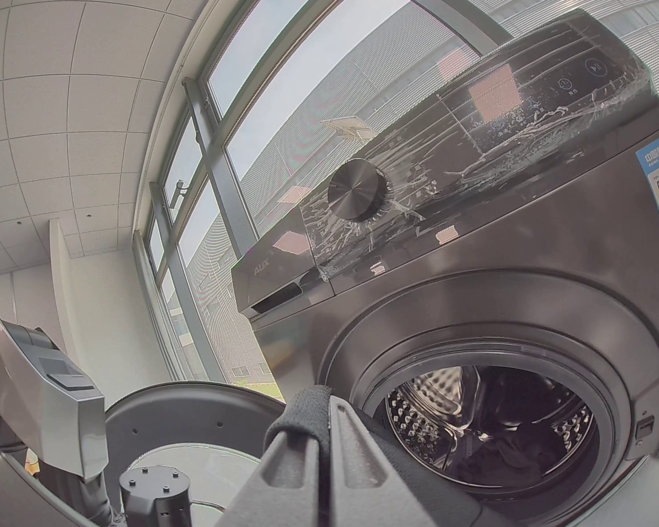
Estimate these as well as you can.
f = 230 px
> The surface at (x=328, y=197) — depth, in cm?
23.0 centimetres
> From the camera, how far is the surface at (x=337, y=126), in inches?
39.0 inches
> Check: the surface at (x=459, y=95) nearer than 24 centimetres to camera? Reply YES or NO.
YES
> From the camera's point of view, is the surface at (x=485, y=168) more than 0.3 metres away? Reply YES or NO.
NO
